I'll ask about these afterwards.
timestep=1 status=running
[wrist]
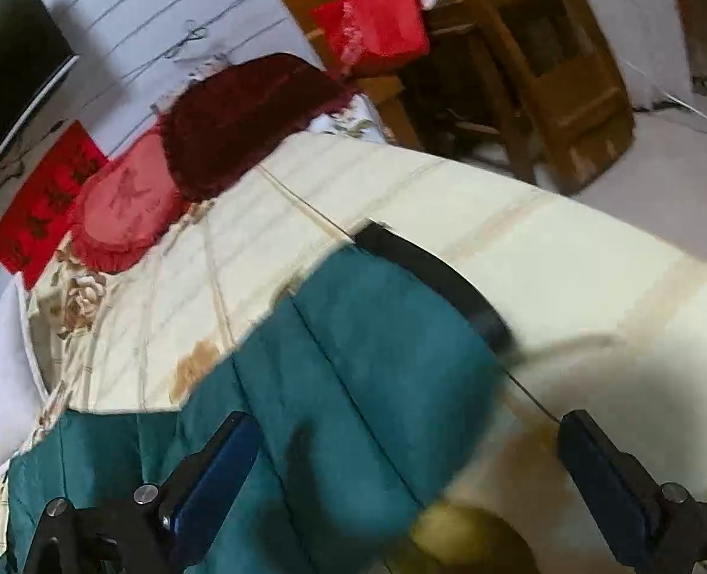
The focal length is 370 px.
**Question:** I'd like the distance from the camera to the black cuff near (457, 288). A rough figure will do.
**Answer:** 13 cm

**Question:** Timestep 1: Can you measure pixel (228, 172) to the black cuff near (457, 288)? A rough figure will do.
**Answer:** 76 cm

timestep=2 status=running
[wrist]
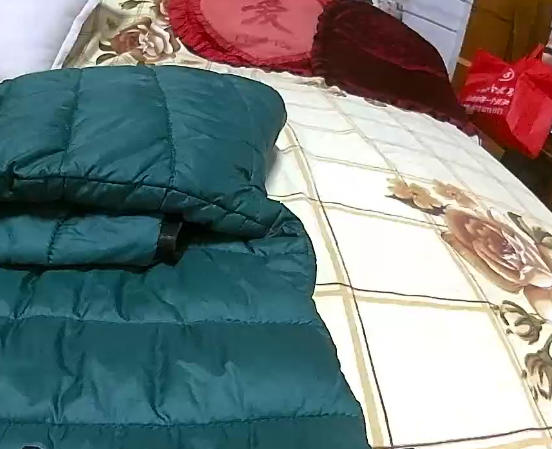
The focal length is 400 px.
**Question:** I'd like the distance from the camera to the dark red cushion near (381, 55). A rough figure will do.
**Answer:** 103 cm

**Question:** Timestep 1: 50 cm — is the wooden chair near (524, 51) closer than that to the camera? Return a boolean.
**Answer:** false

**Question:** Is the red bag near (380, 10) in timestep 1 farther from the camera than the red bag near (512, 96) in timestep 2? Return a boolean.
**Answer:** false

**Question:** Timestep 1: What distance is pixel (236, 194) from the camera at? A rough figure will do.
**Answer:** 53 cm

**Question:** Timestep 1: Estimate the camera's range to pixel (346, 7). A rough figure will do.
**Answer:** 73 cm

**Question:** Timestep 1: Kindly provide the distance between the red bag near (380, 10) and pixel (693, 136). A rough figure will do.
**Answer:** 104 cm

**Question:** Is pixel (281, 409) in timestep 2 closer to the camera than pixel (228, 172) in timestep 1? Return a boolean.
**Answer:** true

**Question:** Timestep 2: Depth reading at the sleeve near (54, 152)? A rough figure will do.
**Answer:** 16 cm

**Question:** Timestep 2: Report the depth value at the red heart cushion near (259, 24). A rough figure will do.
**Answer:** 94 cm

